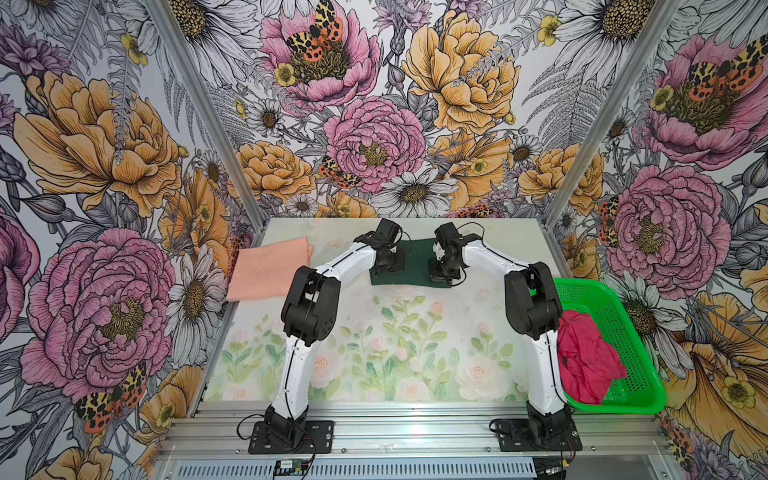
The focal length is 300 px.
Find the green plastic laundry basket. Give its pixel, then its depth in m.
(642, 391), 0.784 m
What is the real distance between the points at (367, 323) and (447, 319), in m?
0.252
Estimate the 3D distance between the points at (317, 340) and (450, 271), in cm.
46.2
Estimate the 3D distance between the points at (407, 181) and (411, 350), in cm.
59.6
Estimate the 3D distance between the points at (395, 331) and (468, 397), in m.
0.274
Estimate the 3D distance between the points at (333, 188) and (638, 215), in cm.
96.3
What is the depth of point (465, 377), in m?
0.853
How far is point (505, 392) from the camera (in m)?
0.836
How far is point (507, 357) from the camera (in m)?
0.888
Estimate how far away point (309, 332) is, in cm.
57.9
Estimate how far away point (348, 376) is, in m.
0.854
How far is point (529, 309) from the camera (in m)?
0.595
